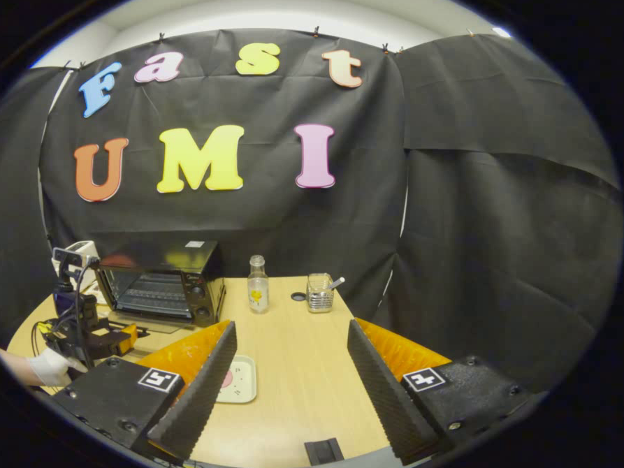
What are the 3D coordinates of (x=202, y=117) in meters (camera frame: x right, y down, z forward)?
(-0.430, -0.549, 0.725)

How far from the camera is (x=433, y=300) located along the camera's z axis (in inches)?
33.04

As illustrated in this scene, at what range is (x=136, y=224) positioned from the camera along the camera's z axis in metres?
0.723

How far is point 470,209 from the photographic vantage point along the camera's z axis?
0.676 meters

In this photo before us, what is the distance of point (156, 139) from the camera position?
65.9 cm

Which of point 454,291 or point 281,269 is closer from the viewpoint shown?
point 454,291

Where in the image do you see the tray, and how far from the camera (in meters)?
[237,379], 0.348 meters

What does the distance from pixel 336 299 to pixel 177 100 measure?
107.9 centimetres

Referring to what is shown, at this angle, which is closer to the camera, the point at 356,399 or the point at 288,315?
the point at 356,399

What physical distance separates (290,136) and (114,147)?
0.777 metres

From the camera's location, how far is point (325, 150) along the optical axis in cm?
87.6

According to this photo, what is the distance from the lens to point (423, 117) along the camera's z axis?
31.66 inches

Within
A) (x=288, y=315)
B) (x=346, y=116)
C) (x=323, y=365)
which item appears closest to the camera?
(x=323, y=365)

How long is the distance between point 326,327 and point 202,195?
704mm

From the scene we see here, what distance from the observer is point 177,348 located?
0.088 meters

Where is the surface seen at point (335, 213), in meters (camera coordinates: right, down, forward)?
(0.100, -0.100, 0.957)

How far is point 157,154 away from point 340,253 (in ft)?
3.052

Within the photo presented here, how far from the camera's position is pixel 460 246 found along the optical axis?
2.384 feet
